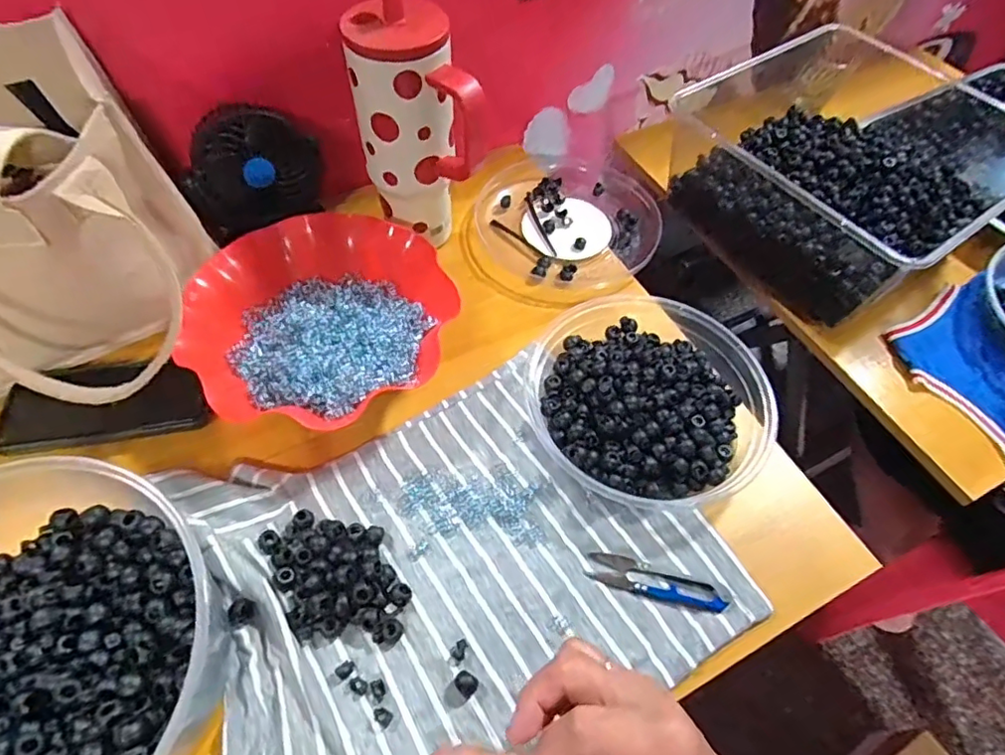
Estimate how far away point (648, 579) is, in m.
0.413
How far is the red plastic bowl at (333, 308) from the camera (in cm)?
50.8
